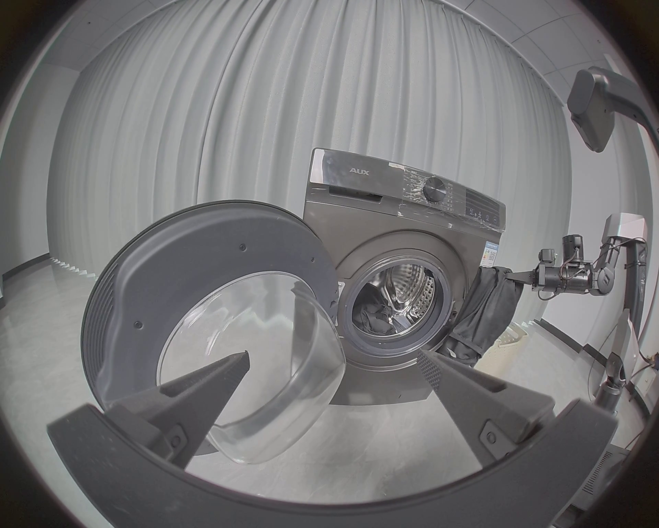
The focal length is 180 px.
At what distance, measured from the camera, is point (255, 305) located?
20.5cm

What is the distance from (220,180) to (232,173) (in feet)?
0.26

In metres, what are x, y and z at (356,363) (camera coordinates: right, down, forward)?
(0.087, 0.327, 0.529)

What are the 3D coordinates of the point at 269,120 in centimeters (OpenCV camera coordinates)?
(-30.8, -73.8, 73.7)

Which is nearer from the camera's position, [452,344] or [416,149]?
[452,344]

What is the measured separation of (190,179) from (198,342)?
3.393ft

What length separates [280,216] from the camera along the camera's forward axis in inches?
8.64

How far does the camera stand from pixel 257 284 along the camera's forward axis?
0.21m

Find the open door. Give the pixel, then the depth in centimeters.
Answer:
[206, 303], 16.2 centimeters

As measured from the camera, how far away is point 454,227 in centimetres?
40.4

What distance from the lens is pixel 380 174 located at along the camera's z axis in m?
0.37

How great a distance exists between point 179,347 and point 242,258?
11.7cm

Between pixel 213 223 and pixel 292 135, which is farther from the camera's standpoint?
pixel 292 135

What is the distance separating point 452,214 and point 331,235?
31.7 cm

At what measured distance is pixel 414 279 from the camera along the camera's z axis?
793 mm

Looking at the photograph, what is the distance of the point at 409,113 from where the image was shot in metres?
0.76

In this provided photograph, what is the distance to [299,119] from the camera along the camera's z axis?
751 mm
